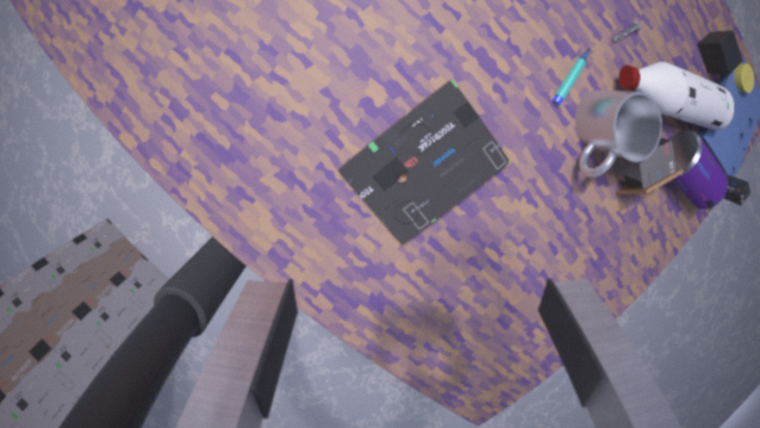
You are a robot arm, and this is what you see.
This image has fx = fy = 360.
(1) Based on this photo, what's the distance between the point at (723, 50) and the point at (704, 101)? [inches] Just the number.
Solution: 4.3
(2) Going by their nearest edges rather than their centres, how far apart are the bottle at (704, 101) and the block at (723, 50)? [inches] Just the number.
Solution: 0.8
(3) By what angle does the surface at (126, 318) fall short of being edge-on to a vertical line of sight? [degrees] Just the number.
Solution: 0
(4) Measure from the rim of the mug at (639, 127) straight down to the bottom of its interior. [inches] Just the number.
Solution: 3.1
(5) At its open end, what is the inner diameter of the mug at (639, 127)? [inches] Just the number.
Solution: 2.8
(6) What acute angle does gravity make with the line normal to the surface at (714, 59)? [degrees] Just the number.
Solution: 90
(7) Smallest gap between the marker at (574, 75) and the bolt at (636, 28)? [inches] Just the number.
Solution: 1.7
